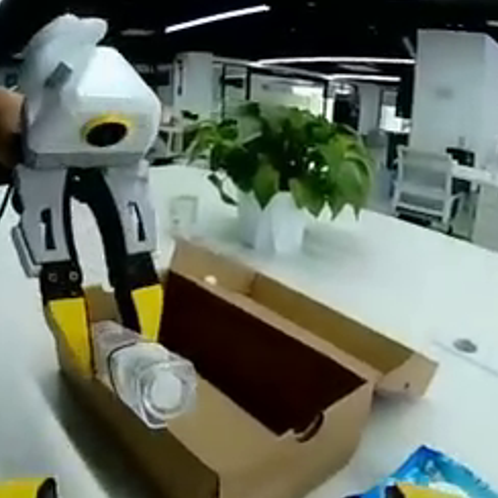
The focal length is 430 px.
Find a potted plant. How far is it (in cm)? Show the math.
Pixel: (296, 166)
Edge pixels: (247, 105), (315, 214)
Size in pixels = sqrt((315 - 247)**2 + (214 - 105)**2) = 128 px
Physical size ~ 23.9 cm
Depth = focal length * physical size / size in pixels = 430 * 23.9 / 128 = 80.3 cm
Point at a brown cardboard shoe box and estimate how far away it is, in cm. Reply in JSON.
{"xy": [292, 370], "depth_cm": 37.6}
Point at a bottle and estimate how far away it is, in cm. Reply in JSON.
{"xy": [147, 376], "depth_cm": 17.4}
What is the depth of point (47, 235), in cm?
23.1
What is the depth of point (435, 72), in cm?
468.8
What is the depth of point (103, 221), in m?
0.269
